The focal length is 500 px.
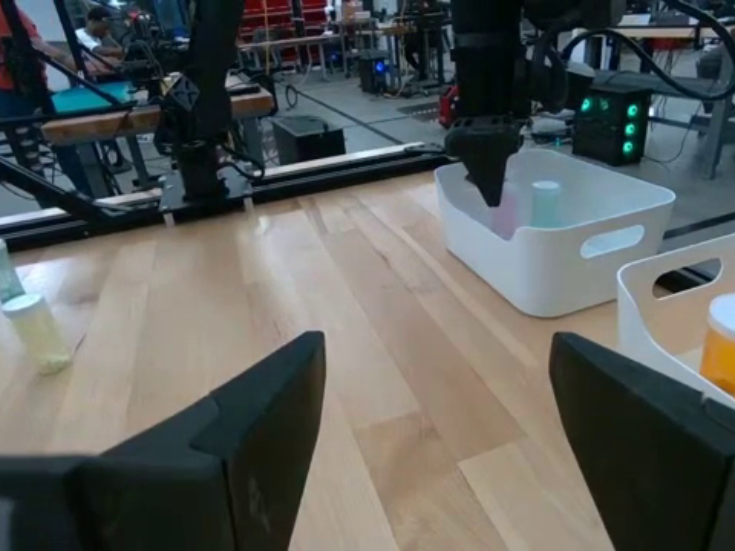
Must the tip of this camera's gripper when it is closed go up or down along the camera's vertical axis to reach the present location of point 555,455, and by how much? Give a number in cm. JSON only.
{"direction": "down", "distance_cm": 8.3}

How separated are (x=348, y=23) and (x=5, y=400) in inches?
174.85

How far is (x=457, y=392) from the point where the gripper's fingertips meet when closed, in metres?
0.234

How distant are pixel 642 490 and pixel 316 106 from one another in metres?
4.246

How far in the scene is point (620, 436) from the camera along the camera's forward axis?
0.249 ft

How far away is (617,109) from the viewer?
2.709 m

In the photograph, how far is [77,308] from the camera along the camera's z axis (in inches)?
19.69

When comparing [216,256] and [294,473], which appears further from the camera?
[216,256]

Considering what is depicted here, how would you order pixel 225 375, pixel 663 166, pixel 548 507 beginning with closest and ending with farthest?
1. pixel 548 507
2. pixel 225 375
3. pixel 663 166

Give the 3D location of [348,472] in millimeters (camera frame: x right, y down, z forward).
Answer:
(-11, 112, 283)

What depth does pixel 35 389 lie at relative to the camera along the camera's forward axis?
15.20 inches

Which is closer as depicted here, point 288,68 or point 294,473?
point 294,473

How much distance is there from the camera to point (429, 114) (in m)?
3.628

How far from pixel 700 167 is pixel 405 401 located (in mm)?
3060

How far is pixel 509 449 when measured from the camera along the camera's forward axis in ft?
0.929

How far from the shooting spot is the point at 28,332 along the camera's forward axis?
0.385m

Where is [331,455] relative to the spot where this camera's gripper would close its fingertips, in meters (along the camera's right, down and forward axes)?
(-0.037, 0.088, 0.187)

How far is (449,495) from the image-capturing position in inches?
10.28

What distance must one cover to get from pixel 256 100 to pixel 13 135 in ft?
2.944

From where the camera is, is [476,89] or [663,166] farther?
[663,166]

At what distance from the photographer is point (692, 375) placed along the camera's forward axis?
9.50 inches

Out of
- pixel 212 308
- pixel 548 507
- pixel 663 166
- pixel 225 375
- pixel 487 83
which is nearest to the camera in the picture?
pixel 548 507

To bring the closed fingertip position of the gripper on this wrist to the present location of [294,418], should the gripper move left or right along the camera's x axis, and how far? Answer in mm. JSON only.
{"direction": "left", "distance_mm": 28}

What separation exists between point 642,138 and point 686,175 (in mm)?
344

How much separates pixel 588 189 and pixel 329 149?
1723mm

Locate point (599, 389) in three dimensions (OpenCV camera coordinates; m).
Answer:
(0.039, 0.019, 0.082)

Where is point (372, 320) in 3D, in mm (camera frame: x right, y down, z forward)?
(5, 38, 422)
